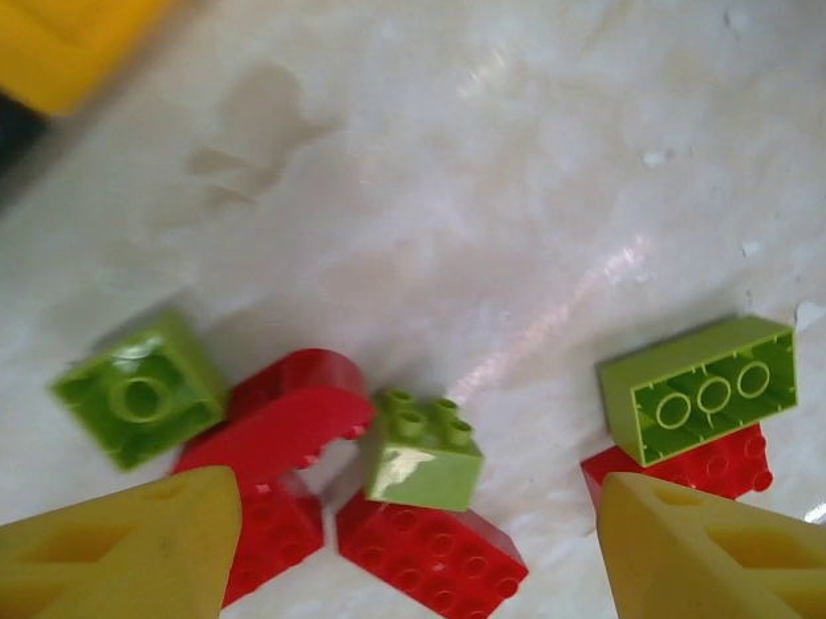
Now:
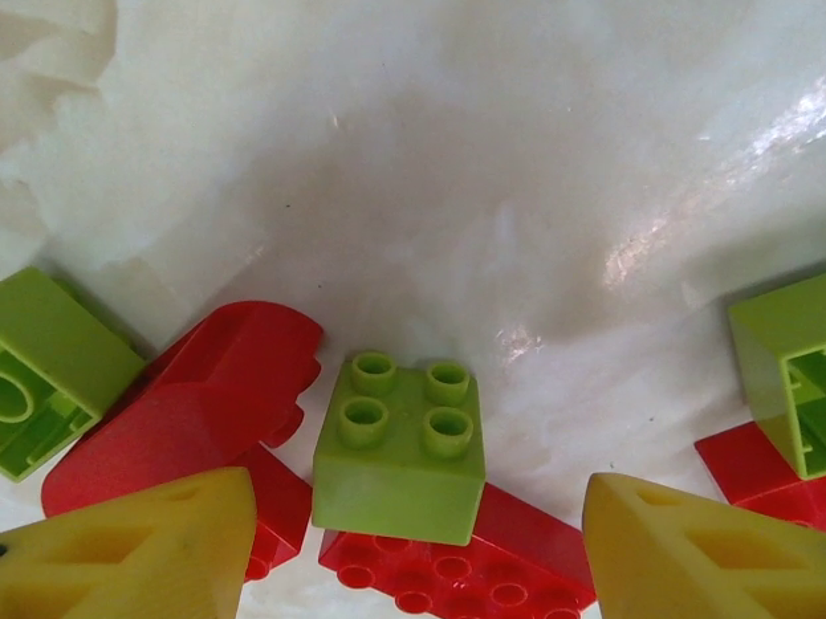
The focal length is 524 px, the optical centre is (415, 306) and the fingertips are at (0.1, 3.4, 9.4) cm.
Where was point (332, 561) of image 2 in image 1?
[354, 546]
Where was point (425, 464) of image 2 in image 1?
[452, 449]
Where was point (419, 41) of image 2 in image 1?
[451, 206]
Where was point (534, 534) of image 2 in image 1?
[486, 529]
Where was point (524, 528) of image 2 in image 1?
[480, 523]
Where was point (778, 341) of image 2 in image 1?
[629, 379]
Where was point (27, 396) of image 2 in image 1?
[167, 399]
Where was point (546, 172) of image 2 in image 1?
[508, 283]
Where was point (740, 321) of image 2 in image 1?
[607, 373]
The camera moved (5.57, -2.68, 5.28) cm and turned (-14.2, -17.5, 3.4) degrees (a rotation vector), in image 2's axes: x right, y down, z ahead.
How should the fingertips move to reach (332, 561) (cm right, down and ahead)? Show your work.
Match in image 1: (354, 546)
Lens distortion: small
Without the rotation = (354, 546) rotated by (14.2, 17.5, -3.4) degrees = (525, 402)
Parallax in x = 525 - 332 = 193 px
Pixels from centre = 525 - 415 = 110 px
Depth = (focal length * move right - pixels from centre * move ahead) / parallax = (524 * 5.57 - 110 * 5.28) / 193 = (2918.68 - 580.8) / 193 = 2337.88 / 193 = 12.1 cm
Right of the camera = (x - centre x) * depth / focal length = (332 - 415) * 12.1 / 524 = -1.9 cm
Down from the camera = (y - centre y) * depth / focal length = (561 - 306) * 12.1 / 524 = 5.9 cm
From the fingertips = (right, down, depth) - fingertips = (-1.9, 5.9, 12.1) - (0.1, 3.4, 9.4) = (-2.0, 2.5, 2.7) cm
Is that point where the fingertips would close? no
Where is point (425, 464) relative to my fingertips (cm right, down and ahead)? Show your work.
Match in image 1: (452, 449)
Lens distortion: small
Without the rotation = (452, 449) rotated by (14.2, 17.5, -3.4) degrees = (623, 313)
Parallax in x = 623 - 425 = 198 px
Pixels from centre = 623 - 415 = 208 px
Depth = (focal length * move right - pixels from centre * move ahead) / parallax = (524 * 5.57 - 208 * 5.28) / 198 = (2918.68 - 1098.24) / 198 = 1820.44 / 198 = 9.2 cm
Right of the camera = (x - centre x) * depth / focal length = (425 - 415) * 9.2 / 524 = 0.2 cm
Down from the camera = (y - centre y) * depth / focal length = (464 - 306) * 9.2 / 524 = 2.8 cm
From the fingertips = (right, down, depth) - fingertips = (0.2, 2.8, 9.2) - (0.1, 3.4, 9.4) = (0.1, -0.6, -0.2) cm
Is that point where the fingertips would close? yes
